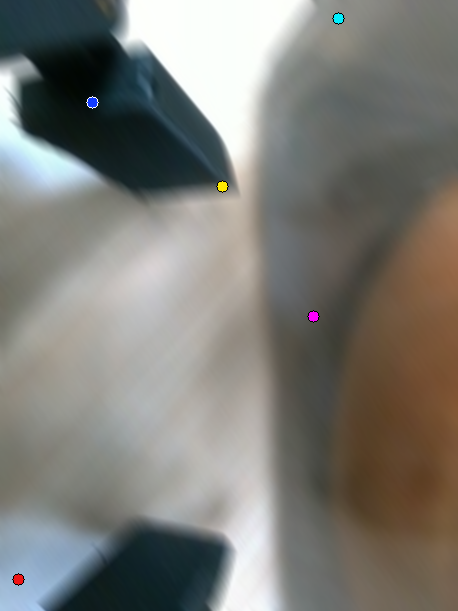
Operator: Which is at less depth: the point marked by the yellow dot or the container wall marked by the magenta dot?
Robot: point marked by the yellow dot
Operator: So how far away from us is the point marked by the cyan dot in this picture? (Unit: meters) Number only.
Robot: 0.134
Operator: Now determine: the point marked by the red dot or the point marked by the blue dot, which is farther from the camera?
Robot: point marked by the red dot
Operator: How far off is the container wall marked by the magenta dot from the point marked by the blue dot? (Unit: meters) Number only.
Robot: 0.087
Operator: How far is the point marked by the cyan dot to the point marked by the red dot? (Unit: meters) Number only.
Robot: 0.178
